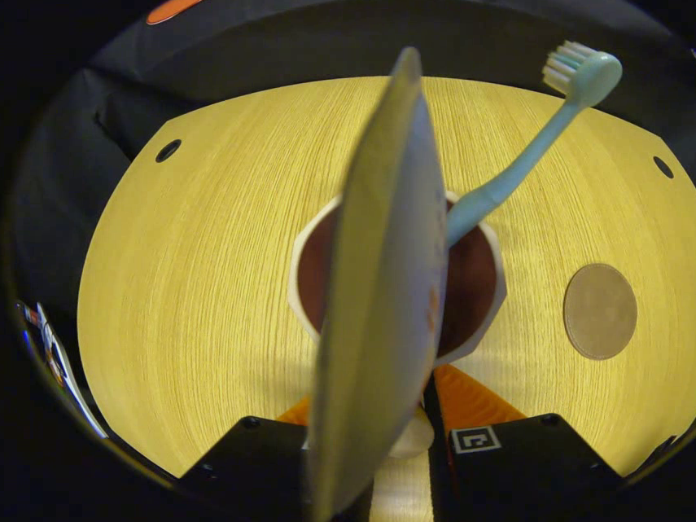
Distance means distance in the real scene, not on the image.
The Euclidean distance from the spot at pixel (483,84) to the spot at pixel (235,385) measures 60.9 cm.
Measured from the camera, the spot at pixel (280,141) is 31.3 cm away.
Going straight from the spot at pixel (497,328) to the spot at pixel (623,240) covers 21.7 cm.
